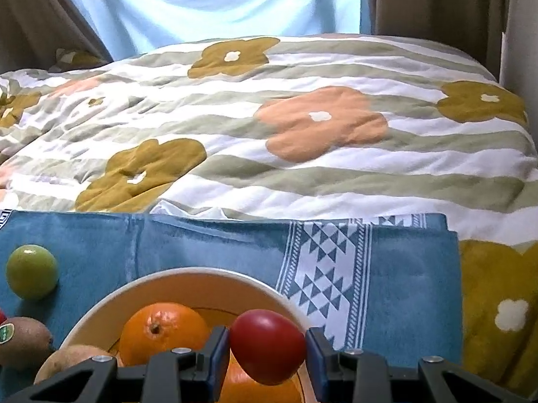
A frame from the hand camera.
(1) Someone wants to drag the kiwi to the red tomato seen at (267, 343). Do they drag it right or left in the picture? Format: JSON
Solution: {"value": "right"}
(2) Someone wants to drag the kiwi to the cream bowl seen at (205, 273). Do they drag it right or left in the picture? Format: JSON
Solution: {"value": "right"}
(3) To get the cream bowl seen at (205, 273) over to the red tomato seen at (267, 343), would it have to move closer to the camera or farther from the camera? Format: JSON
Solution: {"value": "closer"}
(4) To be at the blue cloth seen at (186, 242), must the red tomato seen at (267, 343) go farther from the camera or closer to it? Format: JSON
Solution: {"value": "farther"}
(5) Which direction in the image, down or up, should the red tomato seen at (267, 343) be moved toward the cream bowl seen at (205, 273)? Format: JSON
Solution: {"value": "up"}
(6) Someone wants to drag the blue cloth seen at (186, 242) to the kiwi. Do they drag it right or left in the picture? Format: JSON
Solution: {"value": "left"}
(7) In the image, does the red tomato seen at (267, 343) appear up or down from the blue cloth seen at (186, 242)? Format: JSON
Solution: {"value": "down"}
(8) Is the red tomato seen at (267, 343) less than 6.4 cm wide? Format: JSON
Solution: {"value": true}
